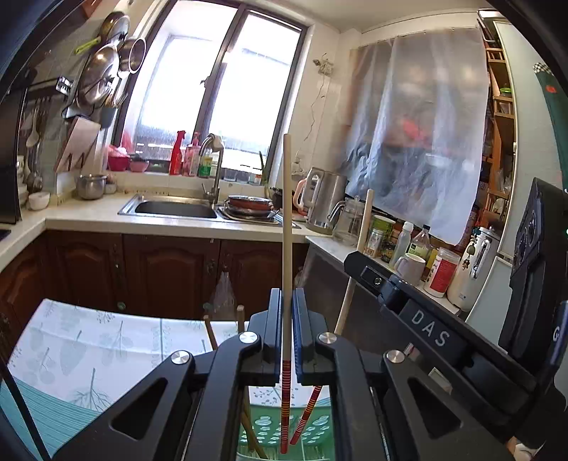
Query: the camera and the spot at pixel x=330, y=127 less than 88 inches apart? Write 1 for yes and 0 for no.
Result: 1
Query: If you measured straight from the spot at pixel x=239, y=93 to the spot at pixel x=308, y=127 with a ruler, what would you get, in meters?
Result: 0.518 meters
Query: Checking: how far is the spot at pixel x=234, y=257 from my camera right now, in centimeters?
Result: 84.0 centimeters
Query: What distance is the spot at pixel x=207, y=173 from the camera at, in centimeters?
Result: 120.6 centimeters
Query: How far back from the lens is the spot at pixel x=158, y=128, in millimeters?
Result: 1088 millimeters
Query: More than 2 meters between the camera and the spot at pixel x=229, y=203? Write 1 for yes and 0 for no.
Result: 0
